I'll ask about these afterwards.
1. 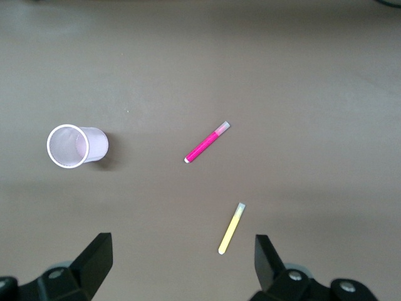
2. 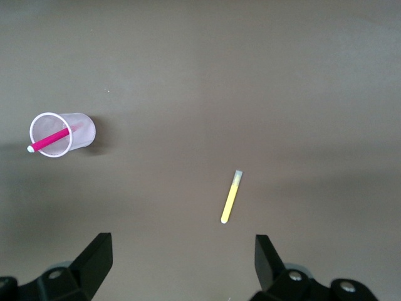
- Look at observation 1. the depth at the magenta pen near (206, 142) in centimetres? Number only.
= 57.0
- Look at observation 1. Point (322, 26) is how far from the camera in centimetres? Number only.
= 53.9
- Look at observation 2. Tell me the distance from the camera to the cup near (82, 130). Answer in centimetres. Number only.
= 51.9
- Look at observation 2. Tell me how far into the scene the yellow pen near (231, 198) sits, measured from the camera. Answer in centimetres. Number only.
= 57.1
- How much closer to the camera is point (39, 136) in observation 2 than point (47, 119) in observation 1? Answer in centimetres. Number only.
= 9.2
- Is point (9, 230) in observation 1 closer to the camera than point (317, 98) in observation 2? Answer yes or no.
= No
